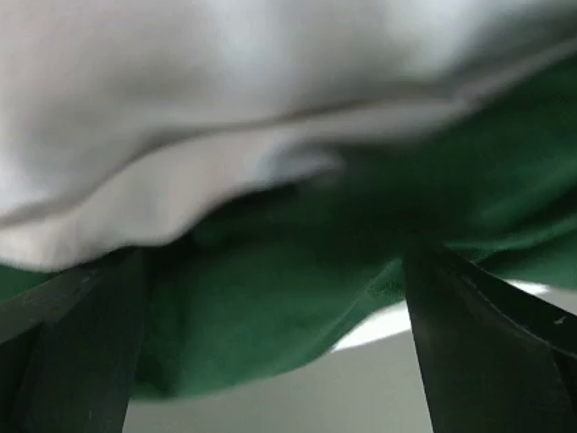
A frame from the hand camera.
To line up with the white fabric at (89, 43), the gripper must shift left.
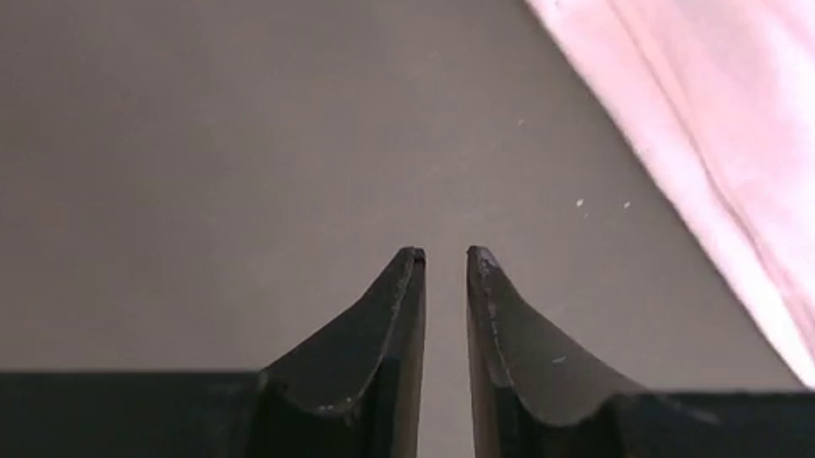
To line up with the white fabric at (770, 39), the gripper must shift right.
